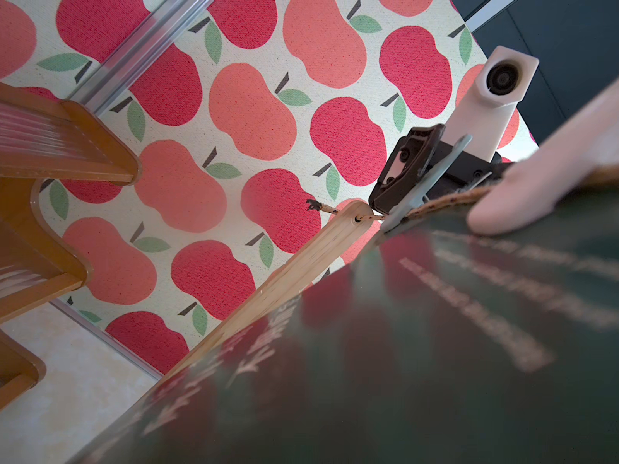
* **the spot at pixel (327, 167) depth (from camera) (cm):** 56.0
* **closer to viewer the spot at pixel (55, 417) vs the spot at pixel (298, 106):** spot at pixel (55, 417)
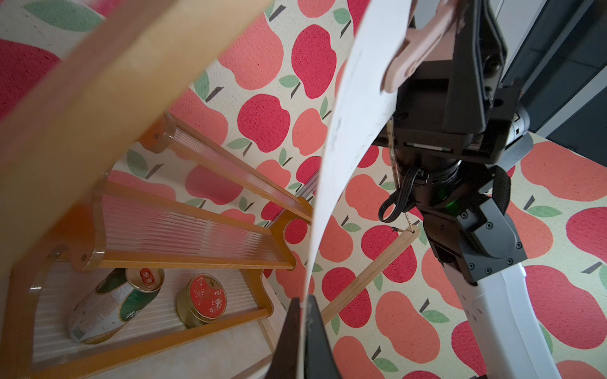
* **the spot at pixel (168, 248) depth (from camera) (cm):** 31.3
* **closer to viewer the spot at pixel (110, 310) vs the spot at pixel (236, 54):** spot at pixel (110, 310)
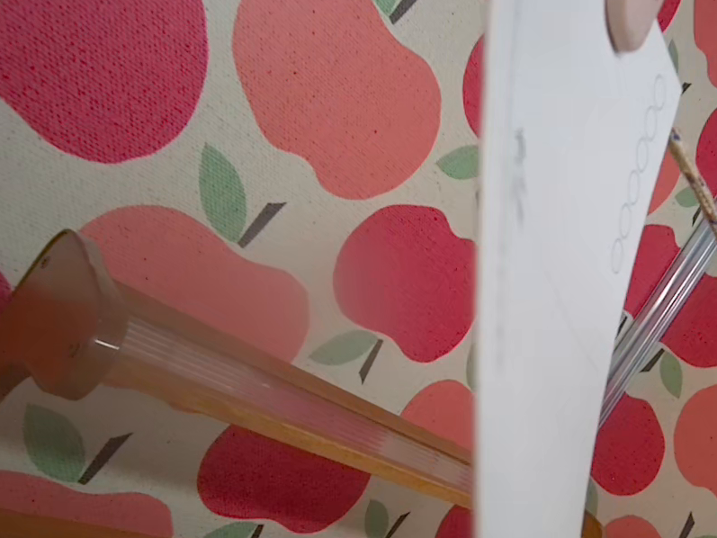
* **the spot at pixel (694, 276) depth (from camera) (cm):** 77.9
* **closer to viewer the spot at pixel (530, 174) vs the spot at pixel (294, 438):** spot at pixel (530, 174)
